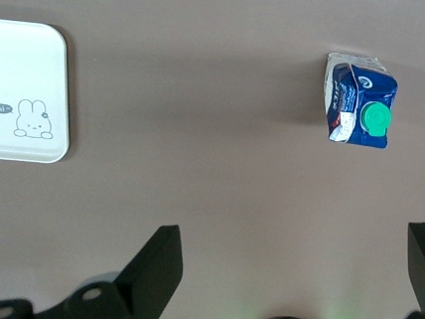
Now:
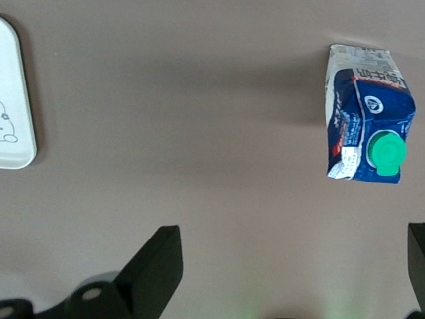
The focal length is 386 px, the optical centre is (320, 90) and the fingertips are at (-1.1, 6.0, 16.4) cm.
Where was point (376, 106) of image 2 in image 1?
[367, 83]
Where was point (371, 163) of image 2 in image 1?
[364, 127]
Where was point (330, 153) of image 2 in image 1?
[330, 127]
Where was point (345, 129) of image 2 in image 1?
[343, 98]
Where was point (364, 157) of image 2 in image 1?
[358, 121]
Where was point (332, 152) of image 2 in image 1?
[331, 125]
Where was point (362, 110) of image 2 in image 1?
[356, 84]
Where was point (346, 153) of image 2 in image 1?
[344, 117]
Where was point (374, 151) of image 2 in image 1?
[366, 116]
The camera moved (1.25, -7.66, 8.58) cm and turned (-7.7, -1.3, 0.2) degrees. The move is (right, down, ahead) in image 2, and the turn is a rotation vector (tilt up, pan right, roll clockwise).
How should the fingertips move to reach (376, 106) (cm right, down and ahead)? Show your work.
Same point in image 1: (367, 83)
Lens distortion: small
Corrected for the turn = (367, 83) rotated by (7.7, 1.3, -0.2) degrees = (376, 30)
Shift in y = 30 − 106 = -76 px
Pixels from centre = 30 − 90 = -60 px
Depth = (focal length × move down − pixels from centre × move ahead) ÷ shift = (386 × (-7.66) − (-60) × 8.58) ÷ (-76) = (-2956.76 − (-514.8)) ÷ (-76) = -2441.96 ÷ (-76) = 32.1 cm
Right of the camera = (x − centre x) × depth ÷ focal length = (376 − 320) × 32.1 ÷ 386 = 4.7 cm
Down from the camera = (y − centre y) × depth ÷ focal length = (106 − 90) × 32.1 ÷ 386 = 1.3 cm
Offset = (right, down, depth) − fingertips = (4.7, 1.3, 32.1) − (-1.1, 6.0, 16.4) = (5.8, -4.7, 15.7) cm
Between the fingers? no
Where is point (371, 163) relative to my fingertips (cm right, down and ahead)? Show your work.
Same point in image 1: (364, 127)
Lens distortion: small
Corrected for the turn = (364, 127) rotated by (7.7, 1.3, -0.2) degrees = (373, 75)
Shift in y = 75 − 163 = -88 px
Pixels from centre = 75 − 90 = -15 px
Depth = (focal length × move down − pixels from centre × move ahead) ÷ shift = (386 × (-7.66) − (-15) × 8.58) ÷ (-88) = (-2956.76 − (-128.7)) ÷ (-88) = -2828.06 ÷ (-88) = 32.1 cm
Right of the camera = (x − centre x) × depth ÷ focal length = (371 − 320) × 32.1 ÷ 386 = 4.2 cm
Down from the camera = (y − centre y) × depth ÷ focal length = (163 − 90) × 32.1 ÷ 386 = 6.1 cm
Offset = (right, down, depth) − fingertips = (4.2, 6.1, 32.1) − (-1.1, 6.0, 16.4) = (5.3, 0.1, 15.7) cm
Between the fingers? no
